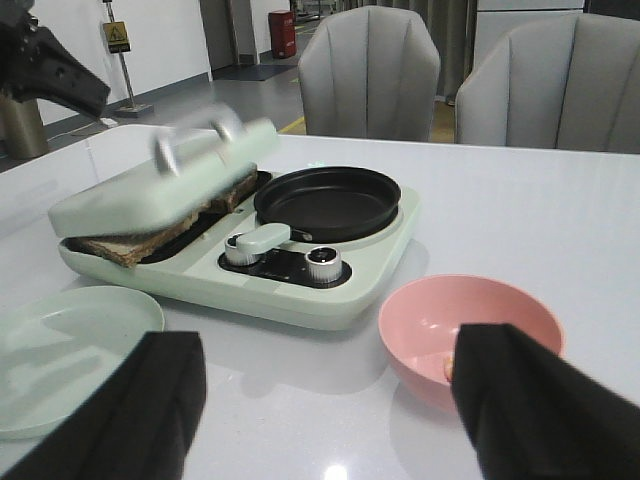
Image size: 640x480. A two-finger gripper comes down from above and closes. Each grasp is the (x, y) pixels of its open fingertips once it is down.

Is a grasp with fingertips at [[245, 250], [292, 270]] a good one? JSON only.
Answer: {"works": true}

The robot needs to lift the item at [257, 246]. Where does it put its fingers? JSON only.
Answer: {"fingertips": [[237, 276], [292, 243]]}

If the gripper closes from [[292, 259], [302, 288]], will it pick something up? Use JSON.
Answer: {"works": false, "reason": "slips"}

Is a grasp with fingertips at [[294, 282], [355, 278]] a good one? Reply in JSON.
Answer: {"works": false, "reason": "slips"}

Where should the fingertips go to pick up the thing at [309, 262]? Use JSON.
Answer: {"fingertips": [[294, 272], [354, 268]]}

